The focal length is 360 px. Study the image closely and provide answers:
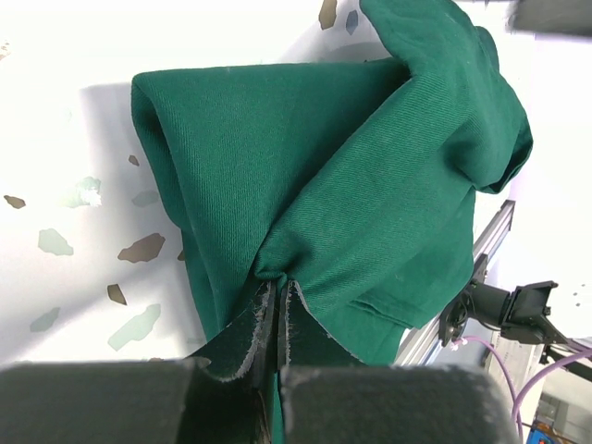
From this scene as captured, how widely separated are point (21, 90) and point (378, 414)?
13.9cm

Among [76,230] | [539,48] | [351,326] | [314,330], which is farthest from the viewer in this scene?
[539,48]

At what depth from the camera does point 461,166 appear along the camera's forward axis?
0.219 meters

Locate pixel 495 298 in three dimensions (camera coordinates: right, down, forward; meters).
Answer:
(0.313, 0.119, 0.579)

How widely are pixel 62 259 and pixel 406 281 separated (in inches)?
8.85

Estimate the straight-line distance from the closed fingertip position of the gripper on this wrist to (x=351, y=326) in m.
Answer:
0.100

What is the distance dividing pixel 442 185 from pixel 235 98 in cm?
13.7

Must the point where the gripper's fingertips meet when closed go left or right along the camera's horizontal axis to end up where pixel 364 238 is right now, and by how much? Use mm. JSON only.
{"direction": "right", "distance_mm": 37}

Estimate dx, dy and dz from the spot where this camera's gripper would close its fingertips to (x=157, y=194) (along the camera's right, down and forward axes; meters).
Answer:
(-0.055, -0.038, 0.008)

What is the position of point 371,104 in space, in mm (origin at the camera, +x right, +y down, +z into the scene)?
(33, -57, 169)

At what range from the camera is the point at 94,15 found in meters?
0.122

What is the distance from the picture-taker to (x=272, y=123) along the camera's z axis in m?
0.138

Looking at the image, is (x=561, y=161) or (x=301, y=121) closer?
(x=301, y=121)

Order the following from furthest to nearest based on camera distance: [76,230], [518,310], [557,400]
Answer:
[557,400], [518,310], [76,230]

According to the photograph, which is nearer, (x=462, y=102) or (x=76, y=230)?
(x=76, y=230)

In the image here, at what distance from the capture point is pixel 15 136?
0.374 feet

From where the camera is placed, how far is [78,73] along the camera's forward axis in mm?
123

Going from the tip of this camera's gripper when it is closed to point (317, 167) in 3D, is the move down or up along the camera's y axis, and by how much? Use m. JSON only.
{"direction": "up", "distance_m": 0.048}

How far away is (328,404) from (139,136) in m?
0.132

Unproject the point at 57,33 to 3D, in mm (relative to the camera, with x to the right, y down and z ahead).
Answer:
(-79, -62, 116)

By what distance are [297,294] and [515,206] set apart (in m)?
0.818

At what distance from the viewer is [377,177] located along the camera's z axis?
15.2cm

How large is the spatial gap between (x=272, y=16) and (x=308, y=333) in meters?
0.160

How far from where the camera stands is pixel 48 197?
0.125 metres

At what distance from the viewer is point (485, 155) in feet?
0.694

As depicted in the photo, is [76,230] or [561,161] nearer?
[76,230]

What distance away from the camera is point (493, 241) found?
2.345 ft
